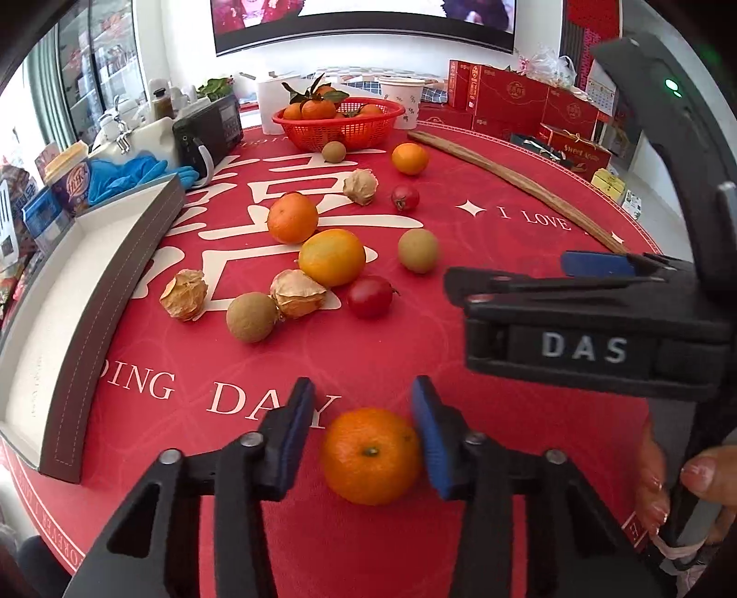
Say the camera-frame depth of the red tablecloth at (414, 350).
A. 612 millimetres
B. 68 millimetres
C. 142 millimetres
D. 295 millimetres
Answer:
C.
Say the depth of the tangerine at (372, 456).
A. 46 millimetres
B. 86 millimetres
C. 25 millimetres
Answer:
B.
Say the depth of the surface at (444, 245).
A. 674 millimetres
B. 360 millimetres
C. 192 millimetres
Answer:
C.
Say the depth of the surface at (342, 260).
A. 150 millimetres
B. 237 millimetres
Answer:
A.
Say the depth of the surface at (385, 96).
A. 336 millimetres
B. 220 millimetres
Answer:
A.
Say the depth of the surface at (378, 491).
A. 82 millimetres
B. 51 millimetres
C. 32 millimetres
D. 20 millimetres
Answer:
A.
